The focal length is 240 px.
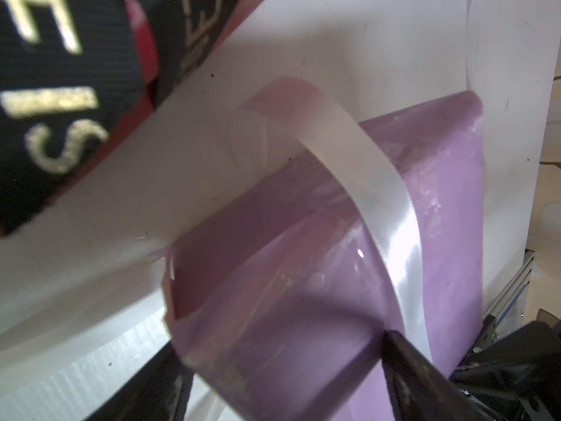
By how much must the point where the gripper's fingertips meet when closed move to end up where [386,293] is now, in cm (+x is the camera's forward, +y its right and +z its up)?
(-1.3, 3.5, 2.2)

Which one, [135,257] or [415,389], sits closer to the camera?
[415,389]

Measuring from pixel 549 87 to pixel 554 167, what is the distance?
173 mm

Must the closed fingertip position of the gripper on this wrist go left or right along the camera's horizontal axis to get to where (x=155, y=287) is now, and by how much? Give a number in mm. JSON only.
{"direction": "left", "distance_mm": 64}

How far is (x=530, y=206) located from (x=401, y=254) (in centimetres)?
52.6

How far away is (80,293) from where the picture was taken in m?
0.102

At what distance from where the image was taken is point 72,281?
0.100 m

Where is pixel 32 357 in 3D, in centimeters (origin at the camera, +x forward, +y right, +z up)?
(9.9, -10.0, -5.6)

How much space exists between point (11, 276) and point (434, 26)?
29.0 cm

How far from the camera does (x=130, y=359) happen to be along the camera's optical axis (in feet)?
0.386

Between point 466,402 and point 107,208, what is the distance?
13.7cm

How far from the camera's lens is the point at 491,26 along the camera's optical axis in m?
0.226

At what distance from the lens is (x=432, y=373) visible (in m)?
0.068

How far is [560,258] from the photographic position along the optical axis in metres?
0.464

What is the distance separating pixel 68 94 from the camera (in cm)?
3.5

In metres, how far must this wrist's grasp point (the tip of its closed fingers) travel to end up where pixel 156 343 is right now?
0.073

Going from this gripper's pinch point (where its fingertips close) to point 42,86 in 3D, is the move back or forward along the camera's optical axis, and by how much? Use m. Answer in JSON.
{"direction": "back", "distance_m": 0.062}

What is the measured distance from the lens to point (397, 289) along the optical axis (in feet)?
0.276

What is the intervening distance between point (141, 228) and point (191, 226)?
0.022m

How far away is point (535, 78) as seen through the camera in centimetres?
31.0

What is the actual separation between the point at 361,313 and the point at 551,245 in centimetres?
66.5

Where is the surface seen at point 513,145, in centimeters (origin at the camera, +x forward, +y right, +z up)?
(31.4, 32.4, 8.5)

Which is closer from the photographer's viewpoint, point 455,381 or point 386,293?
point 386,293

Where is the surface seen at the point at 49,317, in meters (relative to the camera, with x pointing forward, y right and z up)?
(0.099, -0.094, -0.041)

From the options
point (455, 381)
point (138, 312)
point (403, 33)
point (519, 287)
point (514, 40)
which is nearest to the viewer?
point (138, 312)

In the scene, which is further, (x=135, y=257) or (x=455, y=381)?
(x=455, y=381)

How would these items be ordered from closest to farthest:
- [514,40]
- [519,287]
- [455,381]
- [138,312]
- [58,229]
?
[58,229], [138,312], [455,381], [514,40], [519,287]
